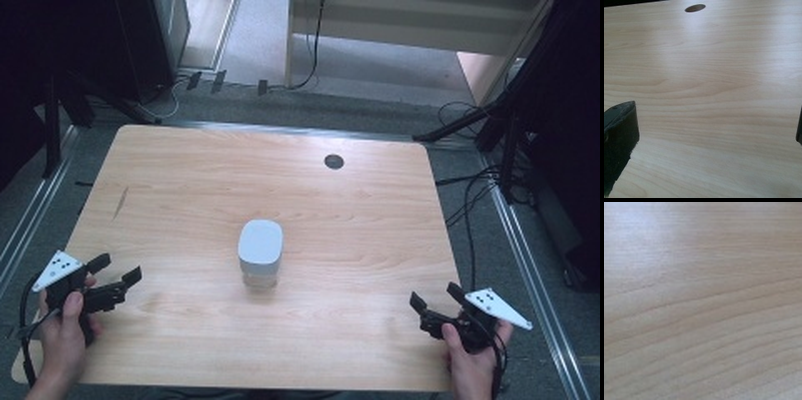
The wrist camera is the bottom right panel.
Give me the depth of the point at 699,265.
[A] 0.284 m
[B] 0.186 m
B
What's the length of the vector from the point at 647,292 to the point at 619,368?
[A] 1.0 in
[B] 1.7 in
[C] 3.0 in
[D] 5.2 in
B
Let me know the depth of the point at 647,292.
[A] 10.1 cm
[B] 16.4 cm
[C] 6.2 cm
B
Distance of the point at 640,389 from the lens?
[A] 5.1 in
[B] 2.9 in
A
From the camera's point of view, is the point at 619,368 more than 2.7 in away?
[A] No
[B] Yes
B
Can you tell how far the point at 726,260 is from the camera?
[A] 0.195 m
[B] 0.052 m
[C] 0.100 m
A
